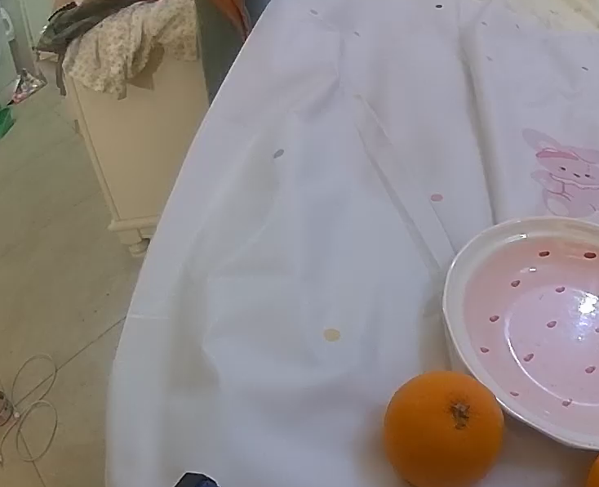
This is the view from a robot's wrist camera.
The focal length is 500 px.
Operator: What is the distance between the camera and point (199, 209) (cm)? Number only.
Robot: 40.7
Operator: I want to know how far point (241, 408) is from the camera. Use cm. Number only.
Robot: 25.6
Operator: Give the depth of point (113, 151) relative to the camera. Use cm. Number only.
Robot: 95.6
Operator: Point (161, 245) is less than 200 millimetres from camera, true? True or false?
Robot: false
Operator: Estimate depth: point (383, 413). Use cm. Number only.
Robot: 25.7
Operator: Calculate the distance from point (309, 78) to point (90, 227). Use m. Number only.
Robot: 1.014
